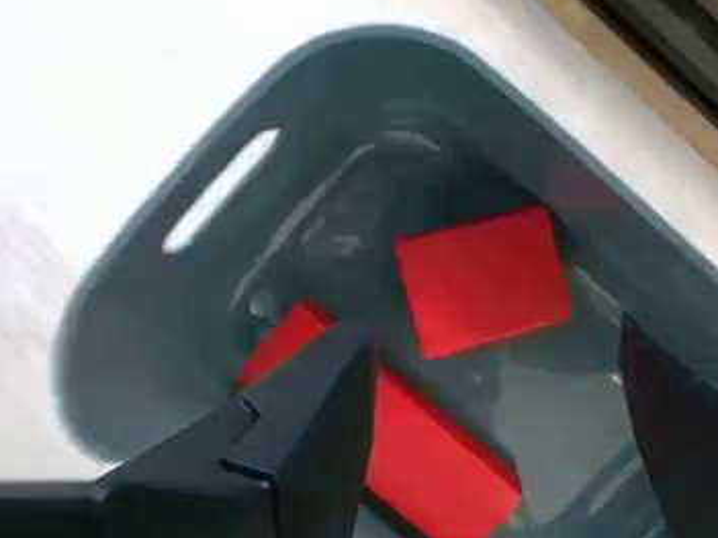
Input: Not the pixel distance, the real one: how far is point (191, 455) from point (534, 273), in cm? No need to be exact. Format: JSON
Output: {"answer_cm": 11}
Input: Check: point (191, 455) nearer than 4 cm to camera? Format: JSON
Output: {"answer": false}
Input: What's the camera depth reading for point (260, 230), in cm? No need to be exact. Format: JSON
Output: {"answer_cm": 18}
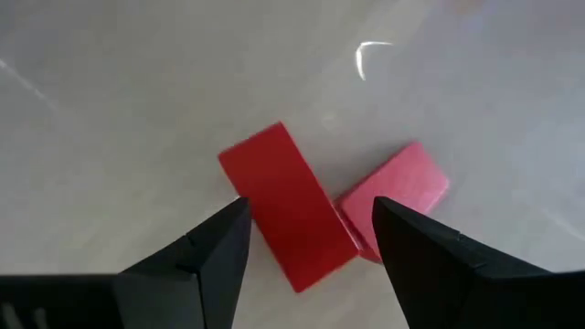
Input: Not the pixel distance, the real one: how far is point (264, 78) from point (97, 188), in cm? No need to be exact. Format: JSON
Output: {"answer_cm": 9}
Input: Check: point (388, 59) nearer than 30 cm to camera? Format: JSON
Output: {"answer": true}
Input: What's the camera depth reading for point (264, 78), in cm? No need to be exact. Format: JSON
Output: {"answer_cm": 15}
